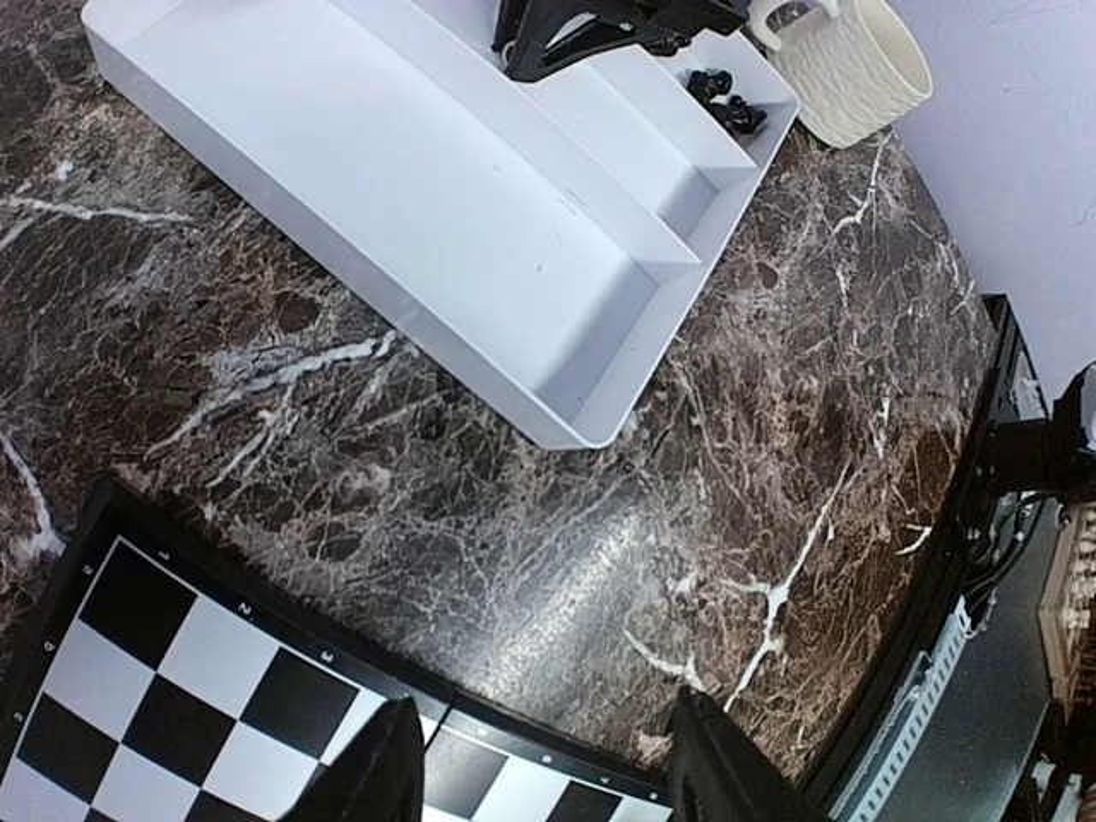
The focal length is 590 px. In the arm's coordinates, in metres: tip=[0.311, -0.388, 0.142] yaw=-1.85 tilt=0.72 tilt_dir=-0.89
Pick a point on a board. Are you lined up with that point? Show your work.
Board: pixel (156, 687)
Where the gripper would land if lowered vertically: (392, 608)
Gap right in the picture: about -0.087 m
Gap up in the picture: about -0.025 m
Picture right, in the arm's axes = (cos(yaw), sin(yaw)) = (cos(-1.85), sin(-1.85)) = (-0.276, -0.961)
Picture up, in the arm's axes = (-sin(yaw), cos(yaw)) = (0.961, -0.276)
Move = gap right * picture right + gap up * picture up = -0.087 * (-0.276, -0.961) + (-0.025) * (0.961, -0.276) = (0.000, 0.091) m
Target = tip + move = (0.311, -0.388) + (0.000, 0.091) = (0.311, -0.297) m
Distance to move = sqrt(0.000^2 + 0.091^2) = 0.091 m
Lined up (within 0.02 m)? 0.091 >= 0.02, so no
